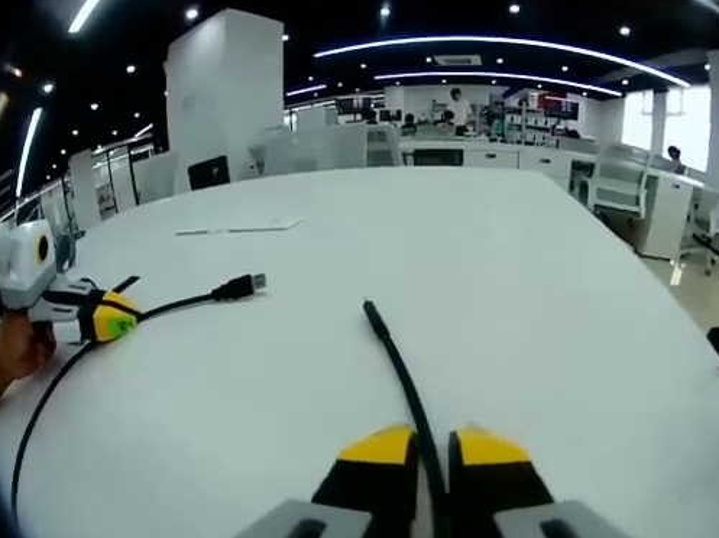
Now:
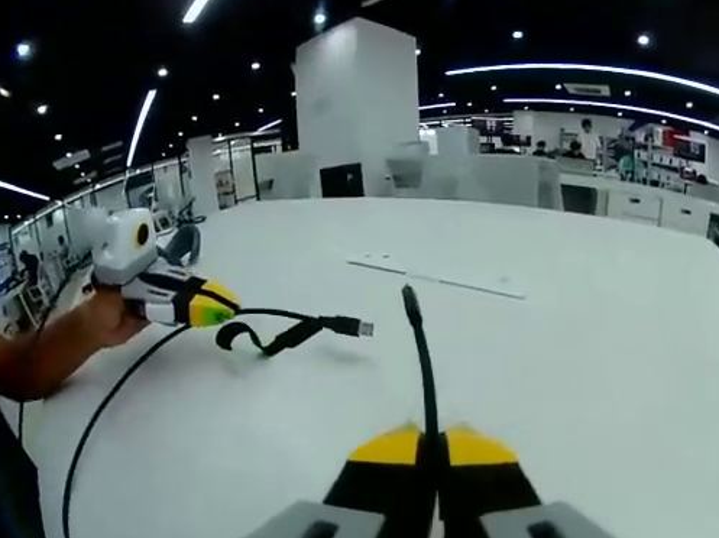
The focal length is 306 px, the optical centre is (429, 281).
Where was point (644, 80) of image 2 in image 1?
[517, 47]
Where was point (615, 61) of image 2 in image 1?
[487, 31]
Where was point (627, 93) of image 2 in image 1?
[499, 61]
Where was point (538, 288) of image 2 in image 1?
[308, 221]
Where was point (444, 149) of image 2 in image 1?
[303, 129]
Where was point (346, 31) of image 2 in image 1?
[216, 23]
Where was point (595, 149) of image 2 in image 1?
[466, 116]
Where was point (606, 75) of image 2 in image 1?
[478, 45]
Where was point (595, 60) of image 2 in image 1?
[466, 31]
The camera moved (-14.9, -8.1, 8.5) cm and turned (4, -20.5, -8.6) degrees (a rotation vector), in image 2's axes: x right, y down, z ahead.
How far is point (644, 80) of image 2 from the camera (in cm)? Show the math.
Match in image 1: (517, 47)
Lens distortion: too large to triangulate
Estimated depth ~ 347.8 cm
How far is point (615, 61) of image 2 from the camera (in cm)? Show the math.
Match in image 1: (487, 31)
Lens distortion: too large to triangulate
Estimated depth ~ 307.9 cm
